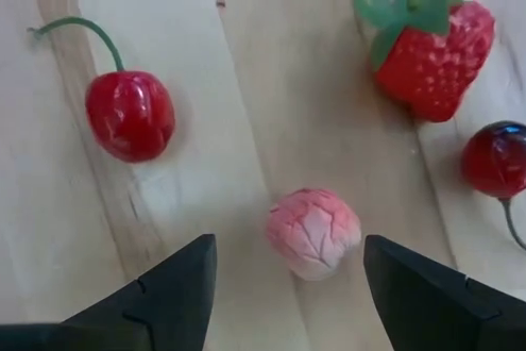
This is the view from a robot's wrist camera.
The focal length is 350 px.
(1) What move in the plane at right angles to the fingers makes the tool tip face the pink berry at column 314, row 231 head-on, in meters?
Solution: right by 0.002 and up by 0.012
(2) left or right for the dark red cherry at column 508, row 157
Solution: right
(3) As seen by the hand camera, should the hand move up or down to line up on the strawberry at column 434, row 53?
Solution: up
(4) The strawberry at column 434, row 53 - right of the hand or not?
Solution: yes
